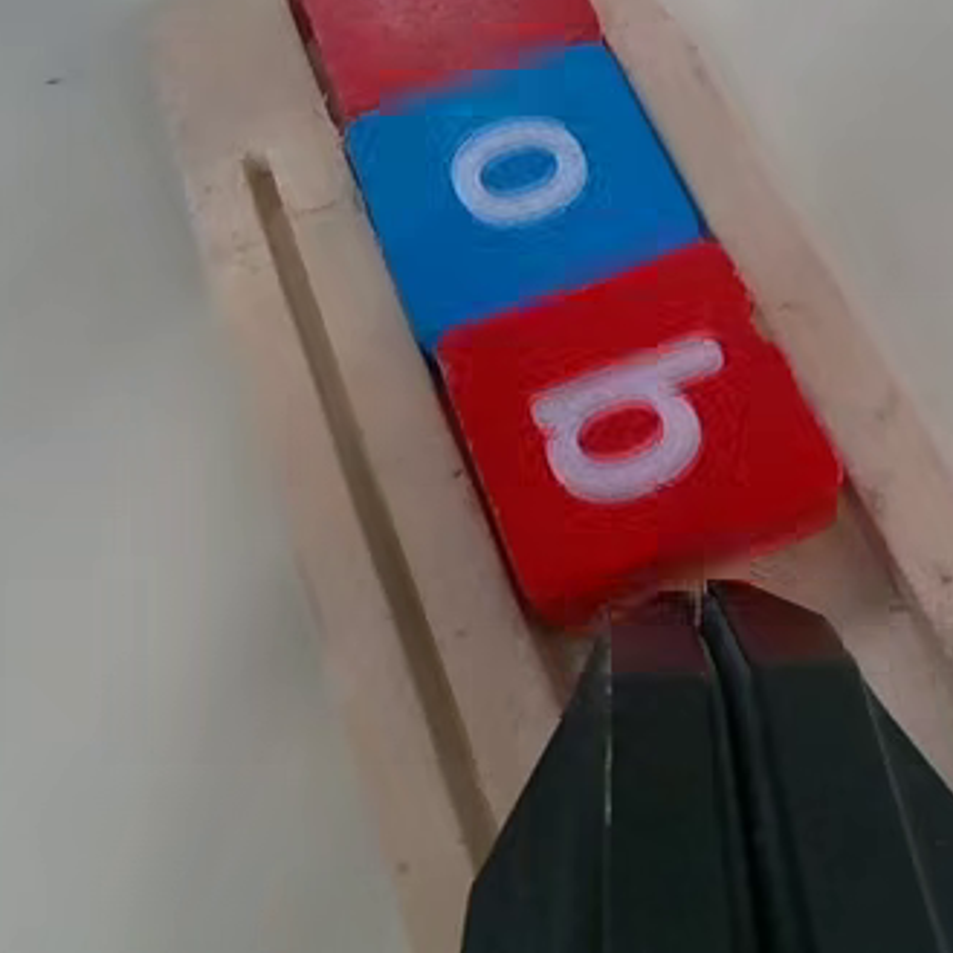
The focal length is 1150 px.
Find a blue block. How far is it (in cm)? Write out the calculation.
Location: (519, 183)
Endpoints: (379, 240), (650, 129)
Span in pixels = √((650 - 379)² + (240 - 129)²) = 293 px
Actual span ≈ 3.1 cm
Depth = focal length · actual span / span in pixels = 1150 · 3.1 / 293 = 12.2 cm
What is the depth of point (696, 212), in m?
0.119
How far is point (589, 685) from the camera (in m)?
0.078
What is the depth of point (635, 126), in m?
0.120
